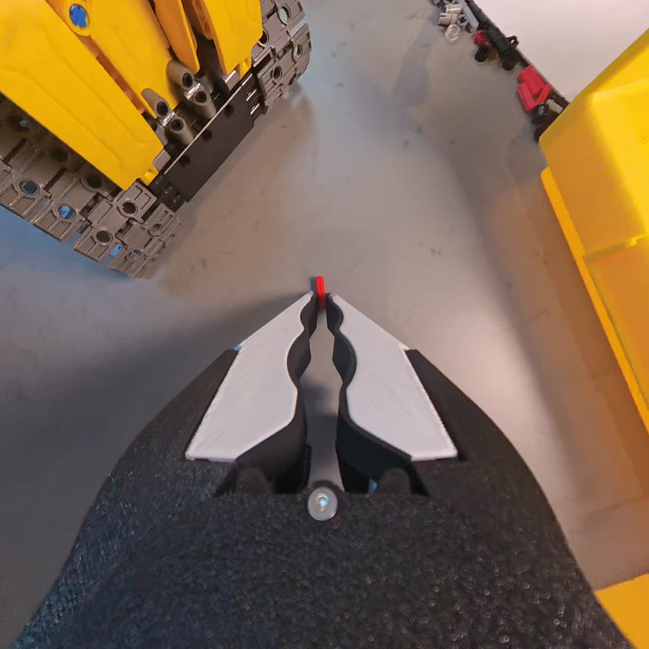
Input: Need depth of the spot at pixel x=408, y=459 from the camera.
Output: around 0.063m
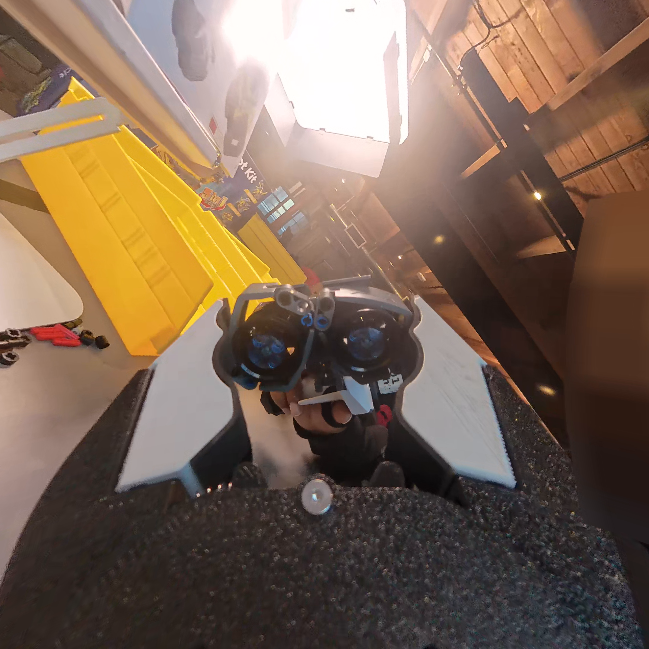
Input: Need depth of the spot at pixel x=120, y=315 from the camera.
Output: around 0.242m
